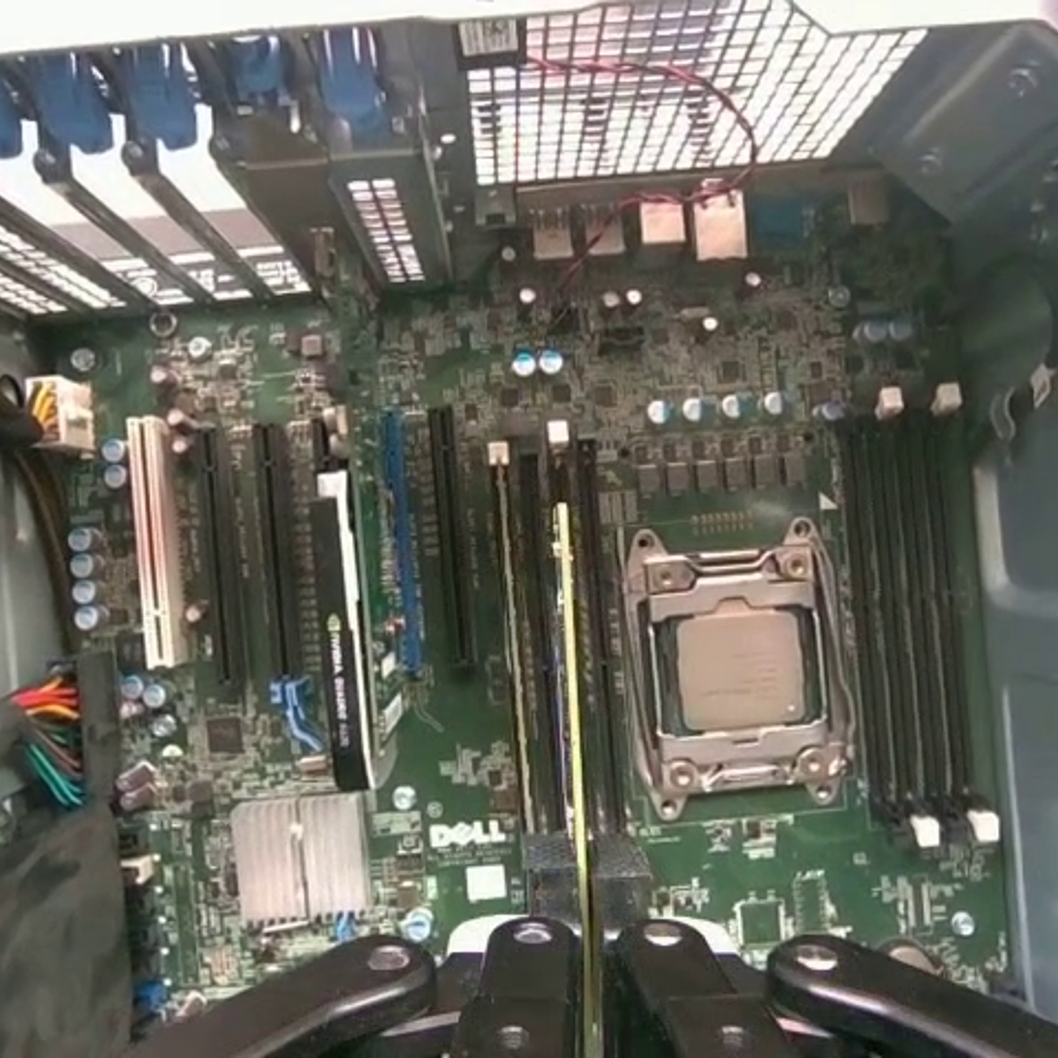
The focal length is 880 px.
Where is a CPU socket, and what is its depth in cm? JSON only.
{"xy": [732, 629], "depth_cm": 30.3}
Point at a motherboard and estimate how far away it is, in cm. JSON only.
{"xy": [508, 563], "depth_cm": 30.3}
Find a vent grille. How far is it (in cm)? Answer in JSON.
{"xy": [801, 82], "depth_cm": 22.3}
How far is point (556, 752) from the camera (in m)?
0.305
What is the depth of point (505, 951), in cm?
11.2
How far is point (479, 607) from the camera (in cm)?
30.9
